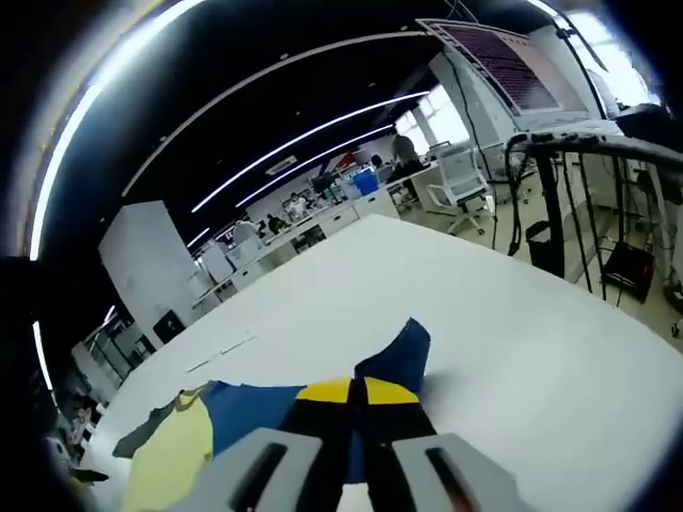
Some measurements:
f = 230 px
The camera depth at point [359, 278] is 18 inches.
The distance from the camera to the thin pale strip located at [219, 353] is 19 inches.
The picture puts point [470, 163] at a depth of 72 inches.
